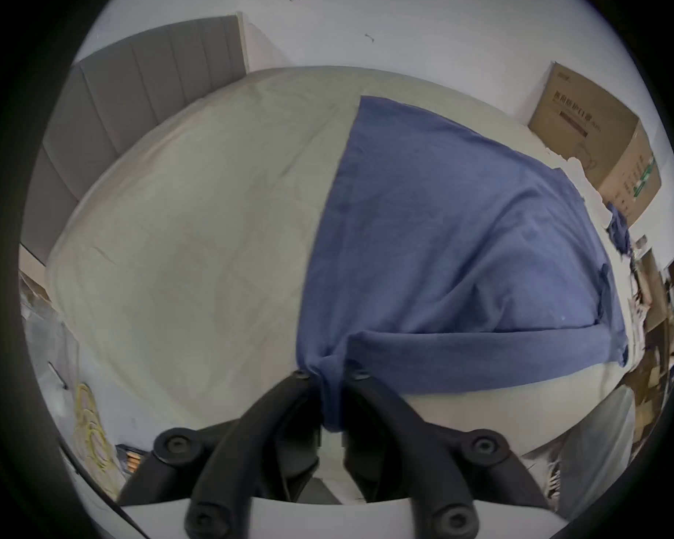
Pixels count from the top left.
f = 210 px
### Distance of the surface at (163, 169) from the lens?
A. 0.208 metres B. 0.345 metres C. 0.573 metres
A.

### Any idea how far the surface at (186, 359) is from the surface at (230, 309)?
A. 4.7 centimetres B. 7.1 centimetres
A.

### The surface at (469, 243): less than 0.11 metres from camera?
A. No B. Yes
A.

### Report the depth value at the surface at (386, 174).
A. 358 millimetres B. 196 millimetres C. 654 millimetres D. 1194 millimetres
B.

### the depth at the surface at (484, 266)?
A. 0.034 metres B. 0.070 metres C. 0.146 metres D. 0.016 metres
C.

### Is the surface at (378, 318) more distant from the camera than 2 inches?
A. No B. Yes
B.

